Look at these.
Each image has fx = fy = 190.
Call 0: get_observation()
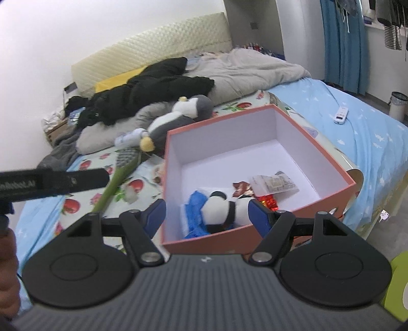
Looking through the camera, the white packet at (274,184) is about 0.38 m away.
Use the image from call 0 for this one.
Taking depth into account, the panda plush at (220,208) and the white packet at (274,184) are 0.13 m apart.
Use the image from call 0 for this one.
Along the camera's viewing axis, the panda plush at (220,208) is 0.33 m out.
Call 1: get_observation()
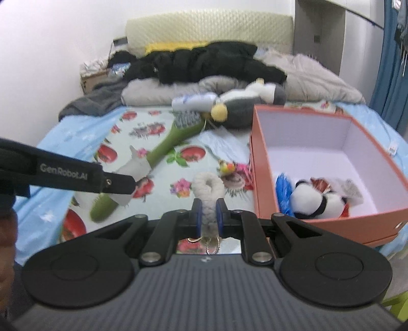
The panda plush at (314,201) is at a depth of 0.27 m.
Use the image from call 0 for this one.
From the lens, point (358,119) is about 0.52 m away.
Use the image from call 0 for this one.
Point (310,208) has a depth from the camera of 0.23 m.
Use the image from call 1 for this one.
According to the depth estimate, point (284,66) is 1.00 m from the camera.
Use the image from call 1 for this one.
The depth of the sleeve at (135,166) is 0.19 m.
